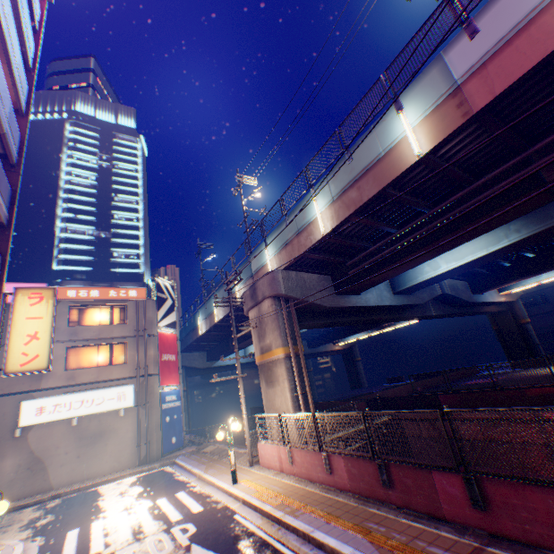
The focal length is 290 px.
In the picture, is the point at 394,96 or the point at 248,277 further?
the point at 248,277

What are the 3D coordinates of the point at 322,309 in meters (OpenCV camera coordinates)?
(2.74, 1.92, 17.03)

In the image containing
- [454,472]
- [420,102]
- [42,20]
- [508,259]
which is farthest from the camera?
[508,259]

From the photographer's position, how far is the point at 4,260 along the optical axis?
11.7 metres

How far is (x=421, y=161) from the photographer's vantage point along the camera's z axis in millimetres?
9435

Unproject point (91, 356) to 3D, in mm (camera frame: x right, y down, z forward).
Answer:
(-13340, 5749, 20772)

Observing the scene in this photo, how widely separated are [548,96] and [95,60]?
97751mm

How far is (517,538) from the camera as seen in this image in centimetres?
502

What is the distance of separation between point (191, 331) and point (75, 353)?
12468mm

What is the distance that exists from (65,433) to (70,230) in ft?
137

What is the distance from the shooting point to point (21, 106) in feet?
45.0

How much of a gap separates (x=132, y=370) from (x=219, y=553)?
16.9m

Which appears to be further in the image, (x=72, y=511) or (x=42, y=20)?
(x=42, y=20)

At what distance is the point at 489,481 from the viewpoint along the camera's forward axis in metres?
5.43

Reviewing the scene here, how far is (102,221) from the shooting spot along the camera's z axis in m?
52.2

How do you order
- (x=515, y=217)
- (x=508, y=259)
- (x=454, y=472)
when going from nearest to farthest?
(x=454, y=472), (x=515, y=217), (x=508, y=259)

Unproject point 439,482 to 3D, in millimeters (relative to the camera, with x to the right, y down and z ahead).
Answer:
(3585, 4524, 6214)

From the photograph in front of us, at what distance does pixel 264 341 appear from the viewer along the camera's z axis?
16.1 meters

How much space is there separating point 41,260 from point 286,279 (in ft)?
156

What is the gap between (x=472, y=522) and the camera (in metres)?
5.65

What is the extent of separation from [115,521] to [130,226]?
52.2 meters

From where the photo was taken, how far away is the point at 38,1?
52.7 ft

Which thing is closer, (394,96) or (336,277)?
(394,96)
